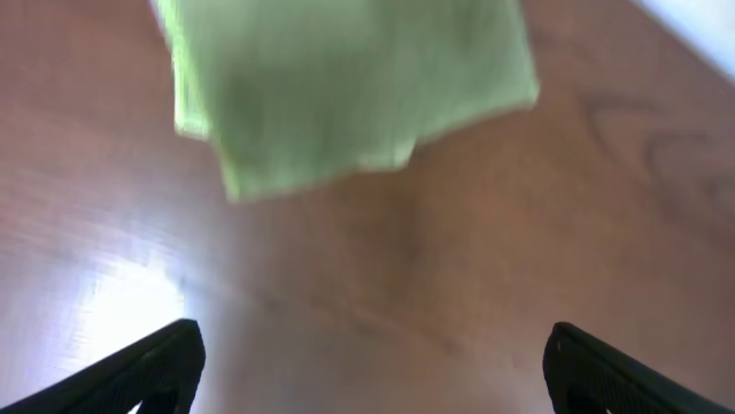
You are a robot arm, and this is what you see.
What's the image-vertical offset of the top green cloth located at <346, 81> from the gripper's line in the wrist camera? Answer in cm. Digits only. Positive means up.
5.0
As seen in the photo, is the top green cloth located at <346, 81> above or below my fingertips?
above
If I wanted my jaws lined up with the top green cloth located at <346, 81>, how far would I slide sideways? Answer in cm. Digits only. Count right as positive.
-1.0
